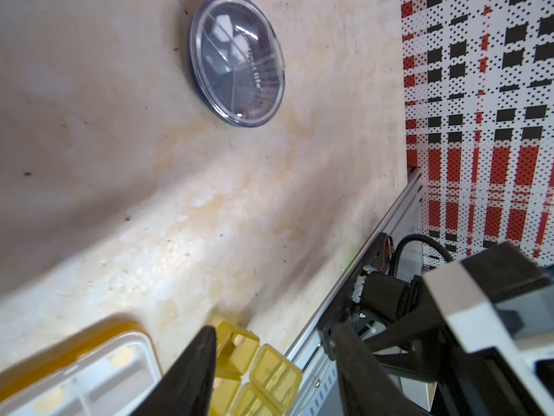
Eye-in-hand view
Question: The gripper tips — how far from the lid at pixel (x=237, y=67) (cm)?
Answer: 15.0 centimetres.

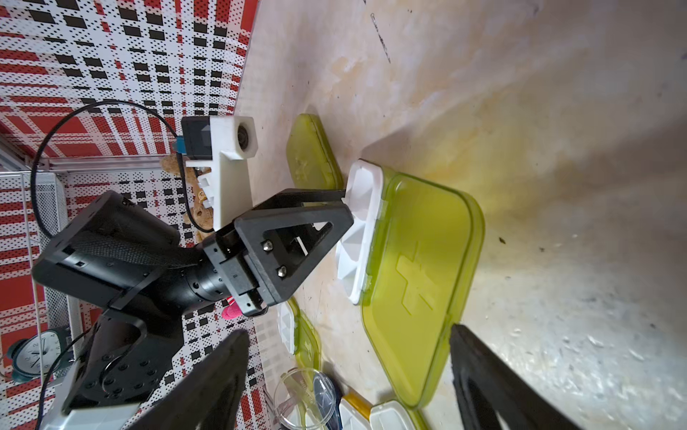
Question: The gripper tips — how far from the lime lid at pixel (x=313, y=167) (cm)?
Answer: 18.6 centimetres.

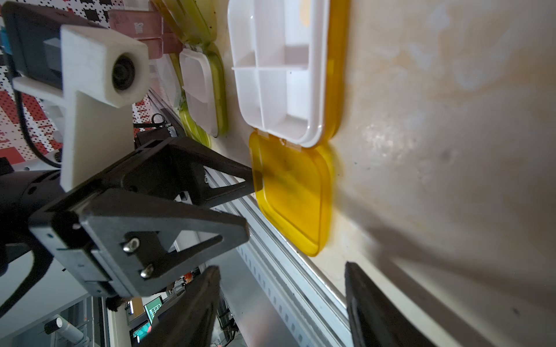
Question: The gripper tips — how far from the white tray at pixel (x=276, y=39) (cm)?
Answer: 10.7 centimetres.

